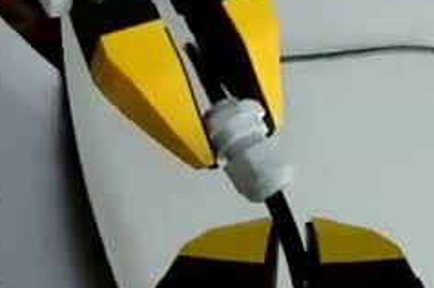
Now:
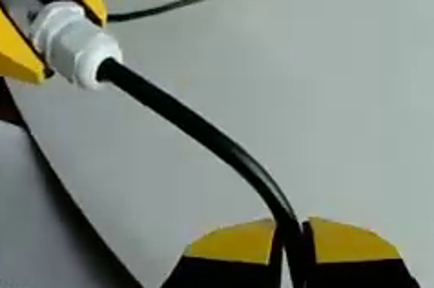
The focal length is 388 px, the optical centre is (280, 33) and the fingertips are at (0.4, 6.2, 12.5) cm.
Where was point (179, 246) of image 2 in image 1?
[175, 245]
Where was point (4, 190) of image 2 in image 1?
[21, 134]
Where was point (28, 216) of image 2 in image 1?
[33, 172]
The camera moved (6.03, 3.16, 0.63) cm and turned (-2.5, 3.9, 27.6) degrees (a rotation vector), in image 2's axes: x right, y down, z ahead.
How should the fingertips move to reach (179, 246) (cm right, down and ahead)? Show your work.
Match in image 1: (175, 245)
Lens distortion: too large to triangulate
Depth by eye: about 23.0 cm
Right of the camera: about -6.9 cm
Down from the camera: about 14.6 cm
From the fingertips = (right, down, depth) - fingertips = (-6.9, 14.6, 23.0) - (0.4, 6.2, 12.5) = (-7.3, 8.4, 10.5) cm
Between the fingers? no
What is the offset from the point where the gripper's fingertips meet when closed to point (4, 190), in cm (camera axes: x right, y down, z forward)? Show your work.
Match in image 1: (21, 134)
Lens distortion: too large to triangulate
Depth by eye: about 23.7 cm
Right of the camera: about -22.5 cm
Down from the camera: about 12.8 cm
From the fingertips = (right, down, depth) - fingertips = (-22.5, 12.8, 23.7) - (0.4, 6.2, 12.5) = (-22.9, 6.6, 11.2) cm
Between the fingers? no
